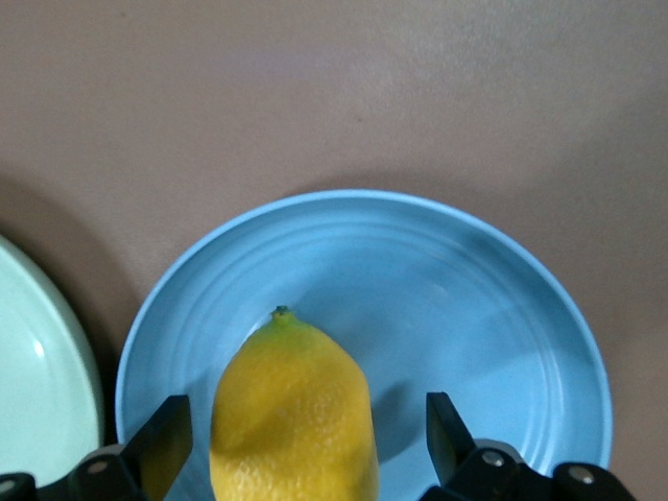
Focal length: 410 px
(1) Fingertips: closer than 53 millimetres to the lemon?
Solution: Yes.
